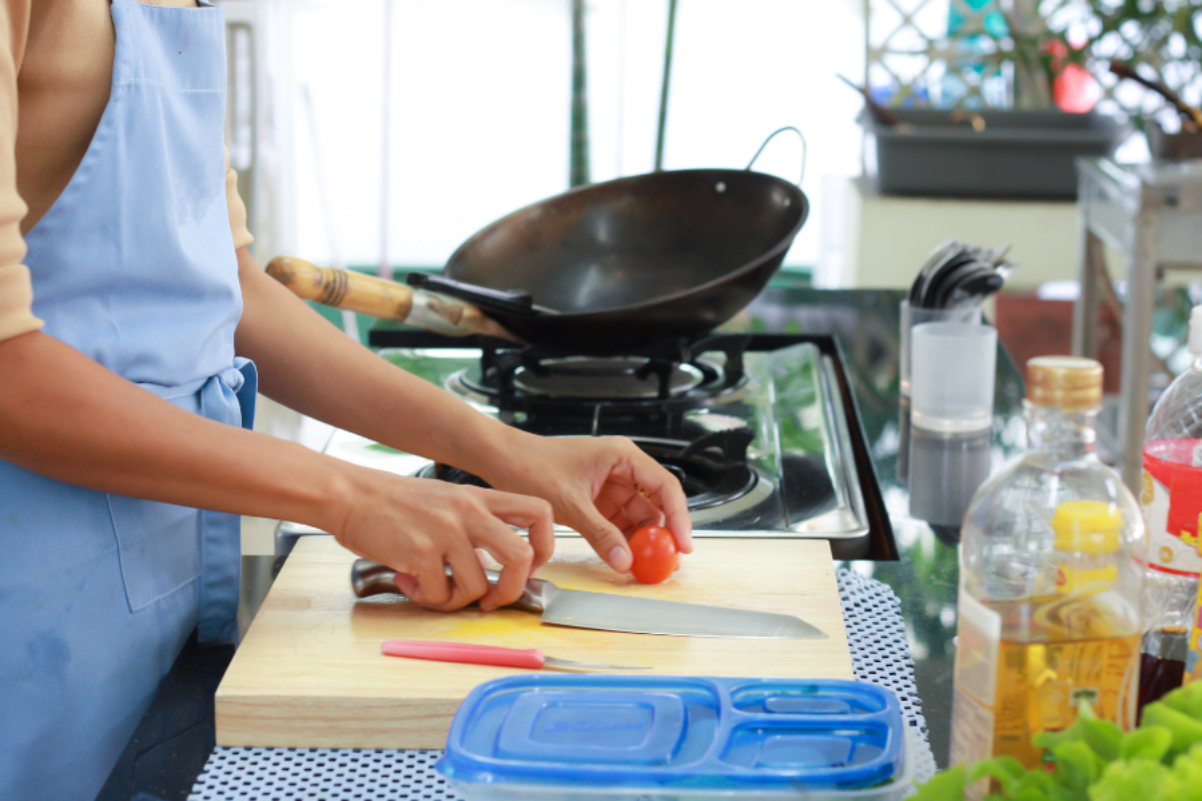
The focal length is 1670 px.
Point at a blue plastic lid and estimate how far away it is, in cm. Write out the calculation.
Location: (673, 734)
Endpoints: (453, 730), (902, 734)
Span in the image = sqrt((902 - 453)^2 + (734 - 730)^2) = 449 px
True span: about 23.6 cm
Depth = focal length * true span / span in the image = 1670 * 23.6 / 449 = 87.8 cm
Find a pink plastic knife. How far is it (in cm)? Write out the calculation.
Location: (484, 656)
Endpoints: (379, 648), (649, 669)
Span in the image = sqrt((649 - 379)^2 + (669 - 648)^2) = 271 px
True span: about 16.2 cm
Depth = focal length * true span / span in the image = 1670 * 16.2 / 271 = 99.8 cm
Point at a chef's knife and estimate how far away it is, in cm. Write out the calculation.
Location: (616, 612)
Endpoints: (351, 580), (824, 636)
Span in the image = sqrt((824 - 351)^2 + (636 - 580)^2) = 476 px
True span: about 29.9 cm
Depth = focal length * true span / span in the image = 1670 * 29.9 / 476 = 104.9 cm
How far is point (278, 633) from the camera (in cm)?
103.0
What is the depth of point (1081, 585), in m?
0.791
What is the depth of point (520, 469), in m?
1.176
